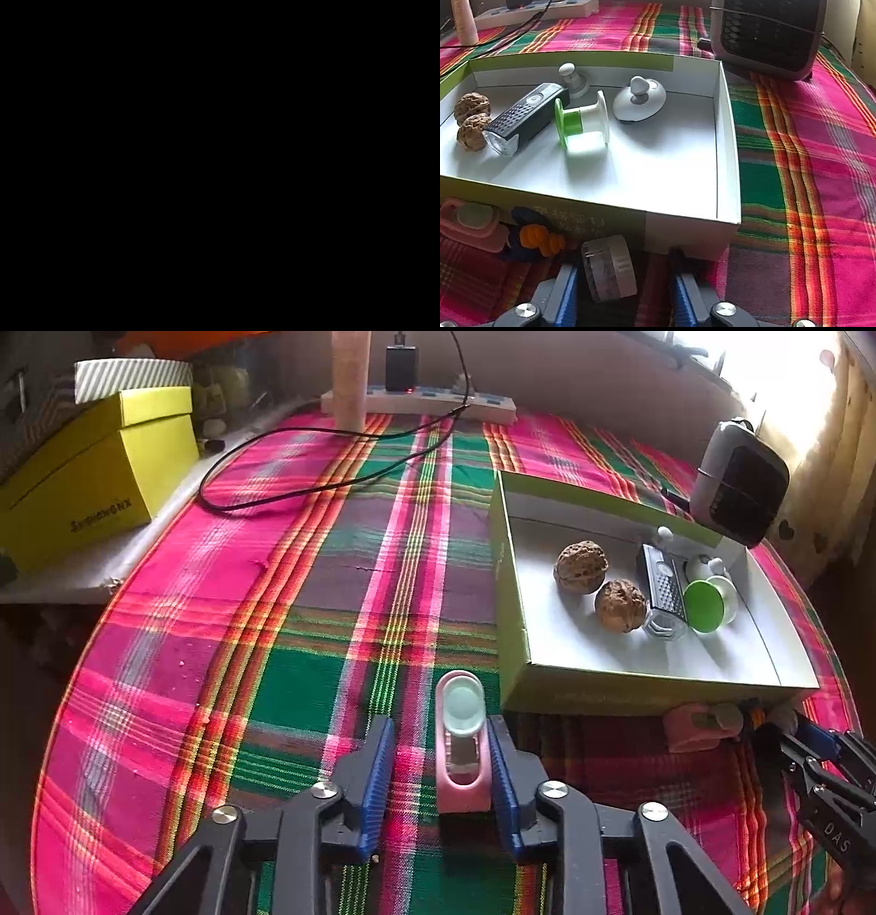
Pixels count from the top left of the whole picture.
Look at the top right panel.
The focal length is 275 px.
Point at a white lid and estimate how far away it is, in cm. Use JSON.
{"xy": [608, 268], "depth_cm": 10.5}
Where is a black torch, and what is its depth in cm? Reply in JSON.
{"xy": [523, 116], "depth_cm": 16.8}
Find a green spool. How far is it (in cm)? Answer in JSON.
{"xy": [576, 125], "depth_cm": 16.2}
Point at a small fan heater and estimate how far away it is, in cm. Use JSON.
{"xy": [768, 12], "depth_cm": 19.1}
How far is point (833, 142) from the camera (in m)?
0.18
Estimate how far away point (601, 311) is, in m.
0.12
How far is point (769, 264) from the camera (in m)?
0.12
